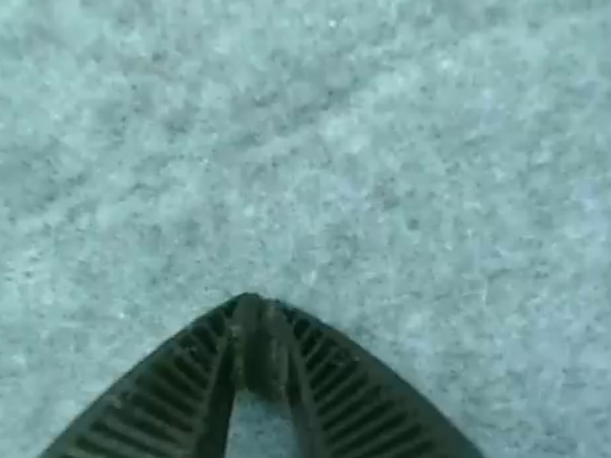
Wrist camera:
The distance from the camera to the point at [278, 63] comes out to 11 cm.
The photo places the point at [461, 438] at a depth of 9 cm.
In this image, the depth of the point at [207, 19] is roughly 11 cm.
